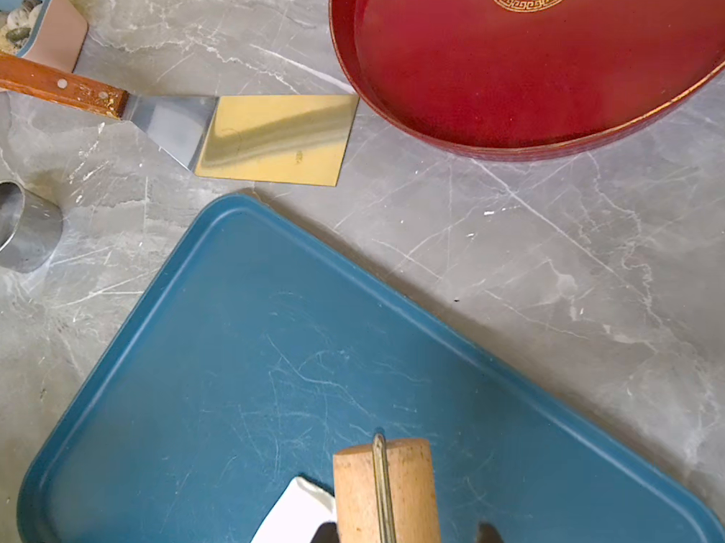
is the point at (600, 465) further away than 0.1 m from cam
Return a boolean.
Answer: true
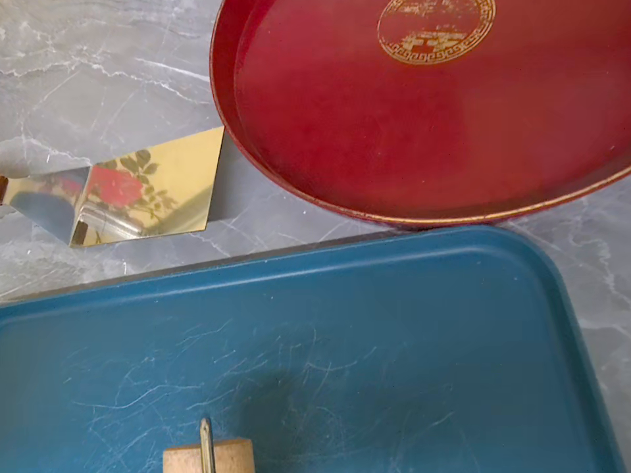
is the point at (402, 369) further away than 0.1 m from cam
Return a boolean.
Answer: true
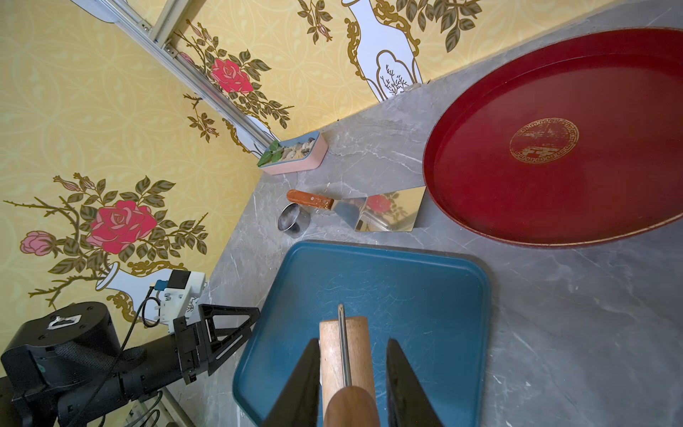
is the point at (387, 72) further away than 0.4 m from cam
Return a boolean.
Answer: true
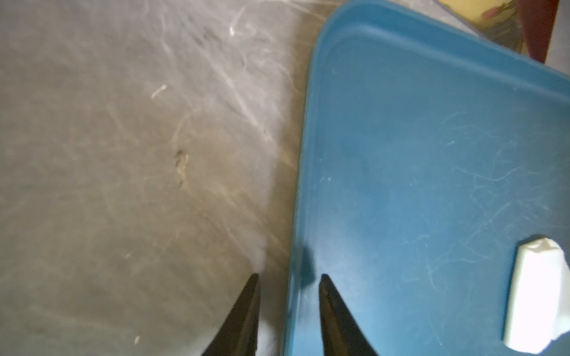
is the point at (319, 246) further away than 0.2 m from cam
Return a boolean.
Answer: false
